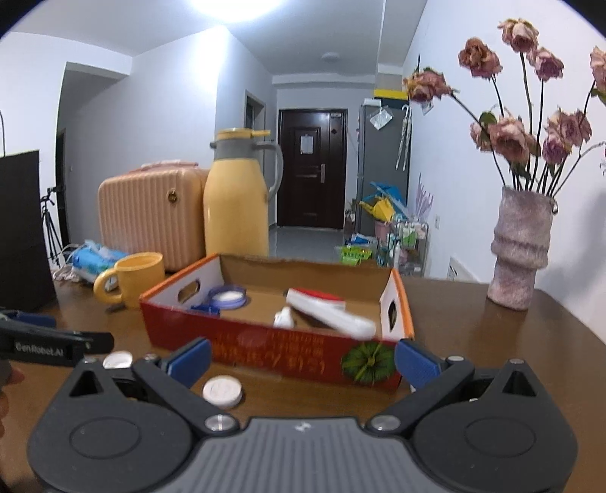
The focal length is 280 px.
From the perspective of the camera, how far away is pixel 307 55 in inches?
120.70

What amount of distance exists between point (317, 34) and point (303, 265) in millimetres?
3425

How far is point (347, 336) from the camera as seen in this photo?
0.268 meters

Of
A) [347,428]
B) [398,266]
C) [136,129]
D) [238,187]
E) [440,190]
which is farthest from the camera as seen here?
[136,129]

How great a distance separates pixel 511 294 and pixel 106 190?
0.953 m

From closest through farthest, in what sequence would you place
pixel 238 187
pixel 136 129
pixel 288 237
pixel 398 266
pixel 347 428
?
pixel 347 428, pixel 238 187, pixel 398 266, pixel 136 129, pixel 288 237

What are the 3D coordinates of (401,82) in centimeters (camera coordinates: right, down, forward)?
(127.0, -250.7, 290.6)

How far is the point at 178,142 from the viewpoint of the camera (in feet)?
8.550

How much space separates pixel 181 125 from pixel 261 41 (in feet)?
5.028

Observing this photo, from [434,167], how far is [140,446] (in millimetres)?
2195

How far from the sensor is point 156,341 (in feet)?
1.111

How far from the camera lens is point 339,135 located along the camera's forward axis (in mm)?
4318

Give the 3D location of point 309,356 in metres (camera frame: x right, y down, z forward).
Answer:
(0.005, 0.086, 0.287)

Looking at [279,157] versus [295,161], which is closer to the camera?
[279,157]

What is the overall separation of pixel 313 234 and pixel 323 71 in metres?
2.770

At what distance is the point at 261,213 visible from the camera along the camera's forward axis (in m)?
0.570

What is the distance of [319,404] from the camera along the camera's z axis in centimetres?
27.0

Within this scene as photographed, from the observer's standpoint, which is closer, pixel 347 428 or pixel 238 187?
pixel 347 428

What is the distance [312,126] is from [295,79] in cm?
89.5

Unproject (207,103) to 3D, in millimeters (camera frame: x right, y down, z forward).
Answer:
(-1005, -1778, 2423)

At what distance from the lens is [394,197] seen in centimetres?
243.5

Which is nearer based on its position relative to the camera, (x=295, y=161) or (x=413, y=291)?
(x=413, y=291)

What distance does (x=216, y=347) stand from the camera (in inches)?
12.28
